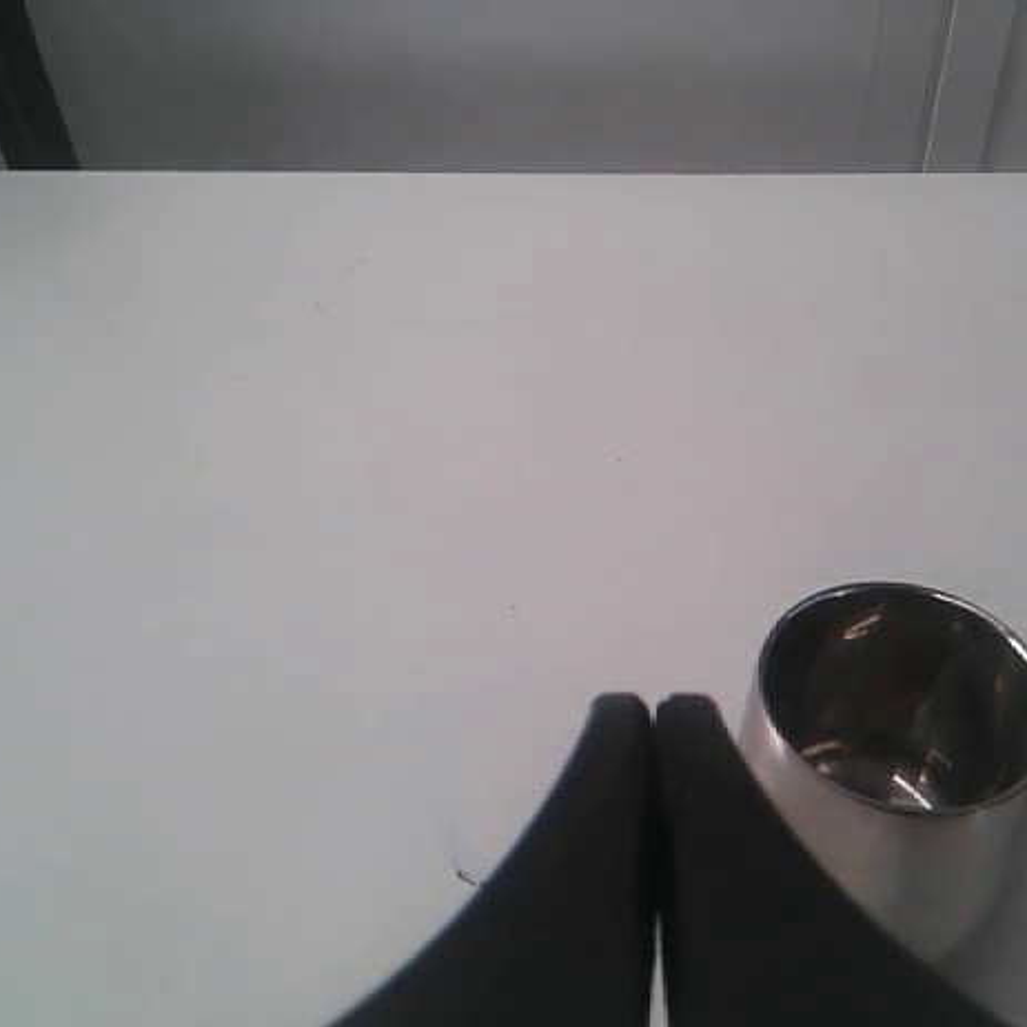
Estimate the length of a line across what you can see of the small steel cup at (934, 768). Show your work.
True size ≈ 7.6 cm
Endpoints: (784, 617), (1025, 859)
Size in the image = √((1025 − 784)² + (859 − 617)²) = 342 px
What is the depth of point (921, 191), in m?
0.641
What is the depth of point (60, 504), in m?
0.401
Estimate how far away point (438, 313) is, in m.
0.518
